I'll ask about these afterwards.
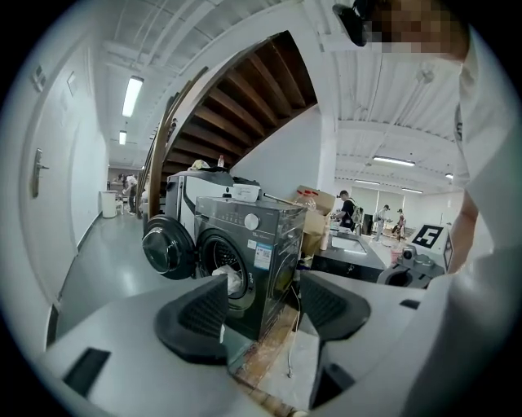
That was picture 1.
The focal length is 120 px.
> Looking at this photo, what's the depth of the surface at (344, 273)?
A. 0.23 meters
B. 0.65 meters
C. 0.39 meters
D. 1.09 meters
B
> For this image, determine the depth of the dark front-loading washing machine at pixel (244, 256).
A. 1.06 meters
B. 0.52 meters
B
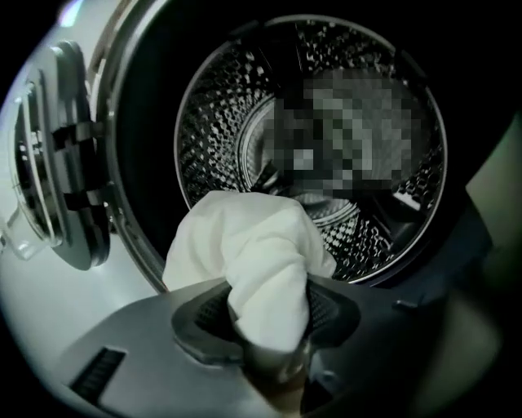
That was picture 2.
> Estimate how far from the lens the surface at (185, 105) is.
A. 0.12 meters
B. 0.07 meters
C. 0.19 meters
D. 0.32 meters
A
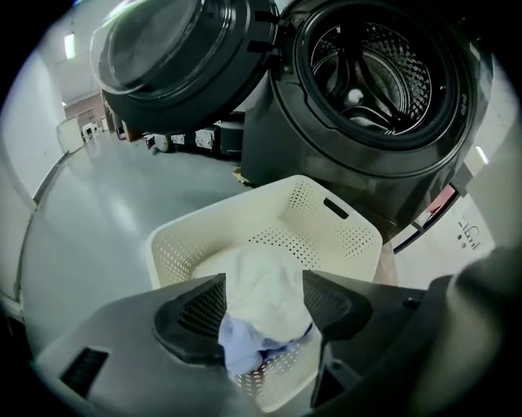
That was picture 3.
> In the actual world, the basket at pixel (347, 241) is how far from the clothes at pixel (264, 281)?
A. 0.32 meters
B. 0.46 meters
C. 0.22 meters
C
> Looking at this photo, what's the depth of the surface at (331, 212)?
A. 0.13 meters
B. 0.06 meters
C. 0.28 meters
C
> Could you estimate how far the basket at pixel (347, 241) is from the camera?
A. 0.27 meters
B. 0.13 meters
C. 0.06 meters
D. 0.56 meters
A
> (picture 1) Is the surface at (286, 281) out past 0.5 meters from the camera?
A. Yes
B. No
A
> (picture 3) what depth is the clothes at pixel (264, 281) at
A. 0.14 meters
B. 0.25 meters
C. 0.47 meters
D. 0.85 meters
B
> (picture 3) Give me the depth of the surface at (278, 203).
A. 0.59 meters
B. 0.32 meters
B
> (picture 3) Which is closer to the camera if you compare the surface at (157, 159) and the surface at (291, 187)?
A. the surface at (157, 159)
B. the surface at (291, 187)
B
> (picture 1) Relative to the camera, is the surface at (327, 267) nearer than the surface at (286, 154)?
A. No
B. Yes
B
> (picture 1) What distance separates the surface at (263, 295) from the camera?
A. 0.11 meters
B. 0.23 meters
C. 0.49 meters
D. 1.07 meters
C
